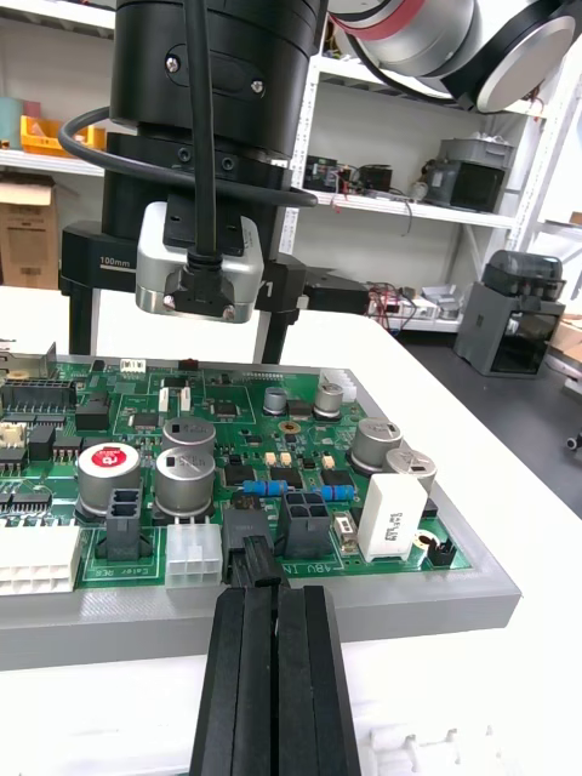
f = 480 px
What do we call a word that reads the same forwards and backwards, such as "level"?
A word that reads the same in both directions is called a palindrome.
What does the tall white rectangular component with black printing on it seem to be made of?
It seems to be made of ceramic.
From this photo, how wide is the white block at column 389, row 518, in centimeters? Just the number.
1.6
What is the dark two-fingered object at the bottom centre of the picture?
It is a black gripper, reaching towards a connector.
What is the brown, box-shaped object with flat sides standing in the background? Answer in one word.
Carton
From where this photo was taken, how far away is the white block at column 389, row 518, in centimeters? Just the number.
13.6
